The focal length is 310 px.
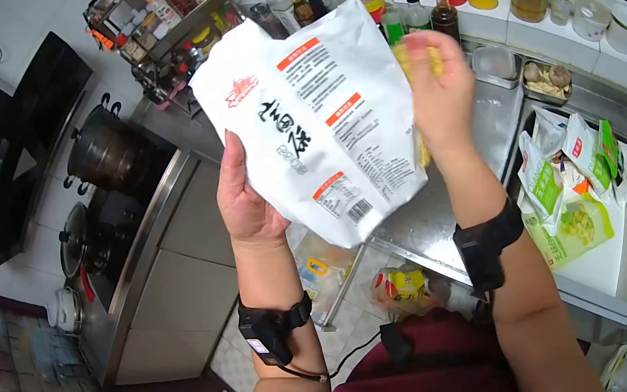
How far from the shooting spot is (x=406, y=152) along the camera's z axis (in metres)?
0.299

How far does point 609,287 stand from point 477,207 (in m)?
0.468

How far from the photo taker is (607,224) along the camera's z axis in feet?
1.300

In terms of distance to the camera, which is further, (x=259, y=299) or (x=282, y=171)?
(x=259, y=299)

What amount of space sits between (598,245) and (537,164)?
219 mm

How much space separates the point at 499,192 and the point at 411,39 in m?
0.170

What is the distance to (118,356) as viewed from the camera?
103.3 cm

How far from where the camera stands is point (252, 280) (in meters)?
0.310

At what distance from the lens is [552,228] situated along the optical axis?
46.3cm

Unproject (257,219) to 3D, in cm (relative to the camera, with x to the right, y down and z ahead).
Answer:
(-5.2, 2.2, 28.0)

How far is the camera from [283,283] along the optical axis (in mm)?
310

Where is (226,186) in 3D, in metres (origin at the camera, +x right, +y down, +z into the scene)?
(-0.076, -0.008, 0.257)

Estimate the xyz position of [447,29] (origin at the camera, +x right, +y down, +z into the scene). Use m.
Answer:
(0.281, -0.364, 0.545)

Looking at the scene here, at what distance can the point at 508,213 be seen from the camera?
0.253 meters

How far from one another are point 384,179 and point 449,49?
14.8 cm

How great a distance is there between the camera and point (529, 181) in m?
0.456

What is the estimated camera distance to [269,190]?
279 mm

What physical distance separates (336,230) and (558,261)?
1.509 ft

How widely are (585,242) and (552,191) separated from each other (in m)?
0.129
